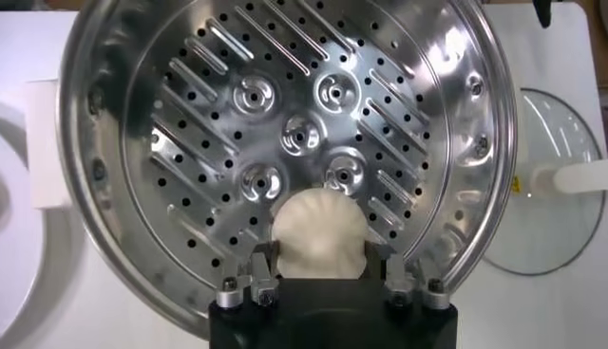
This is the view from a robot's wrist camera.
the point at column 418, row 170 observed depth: 290 millimetres
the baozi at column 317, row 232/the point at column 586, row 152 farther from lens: The point at column 586, row 152
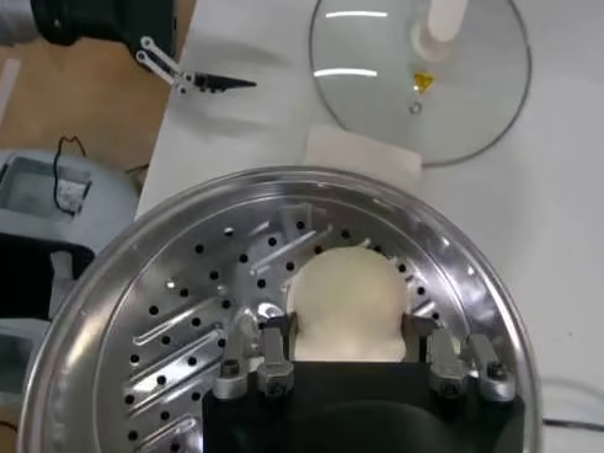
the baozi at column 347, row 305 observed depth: 232 millimetres
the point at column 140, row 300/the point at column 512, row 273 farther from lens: The point at column 512, row 273
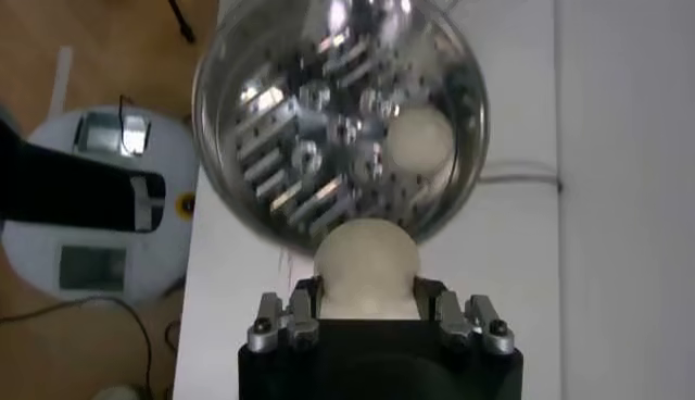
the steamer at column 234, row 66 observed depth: 406 millimetres
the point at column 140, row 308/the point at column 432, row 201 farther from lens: The point at column 140, row 308
